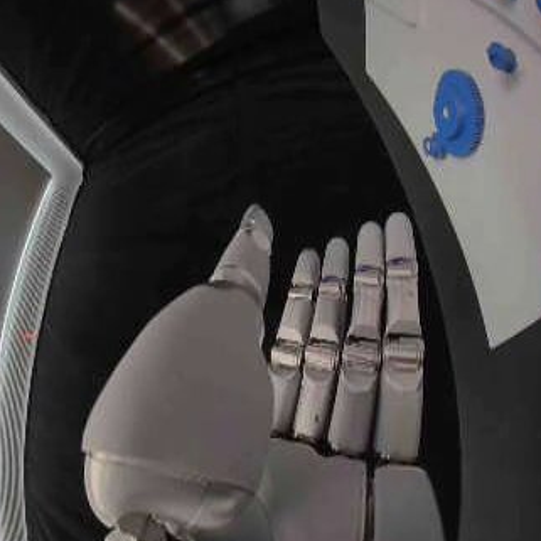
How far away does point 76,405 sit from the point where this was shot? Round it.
Around 28 inches.
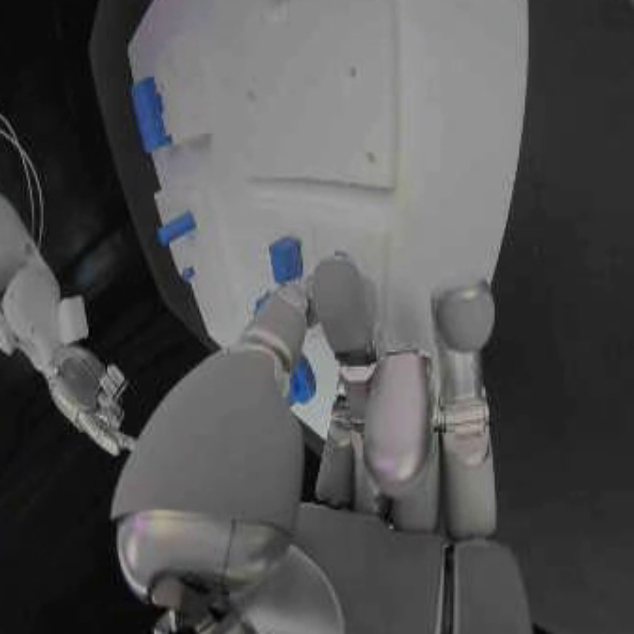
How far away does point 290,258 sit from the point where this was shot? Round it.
Around 6 inches.
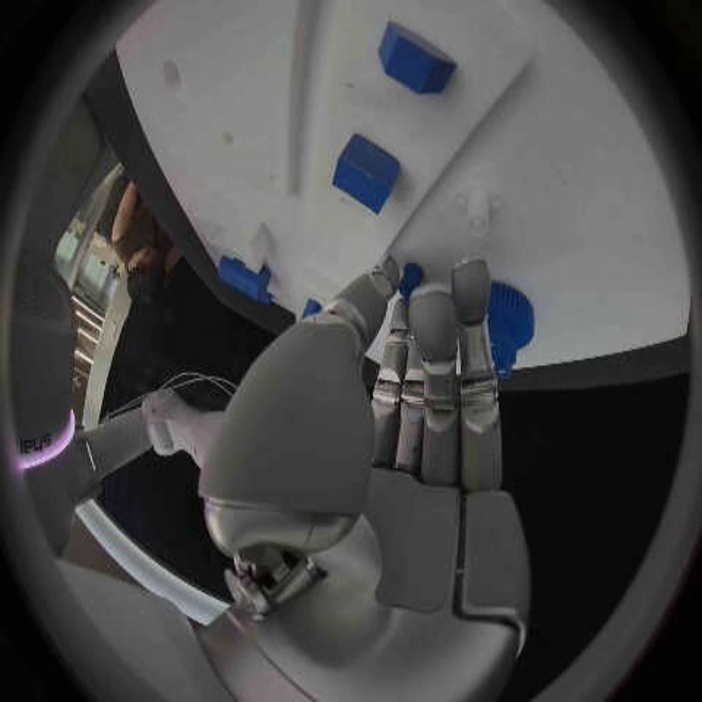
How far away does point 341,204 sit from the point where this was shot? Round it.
Around 4 inches.
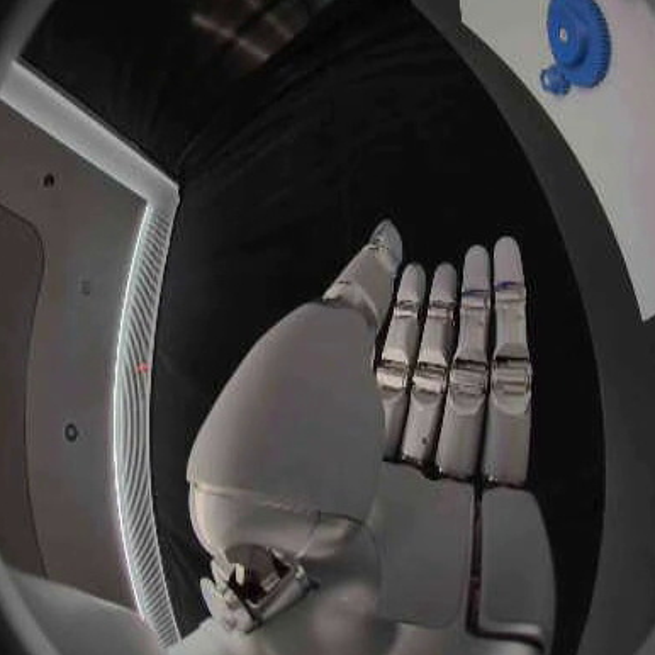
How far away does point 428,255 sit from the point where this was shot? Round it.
Around 22 inches.
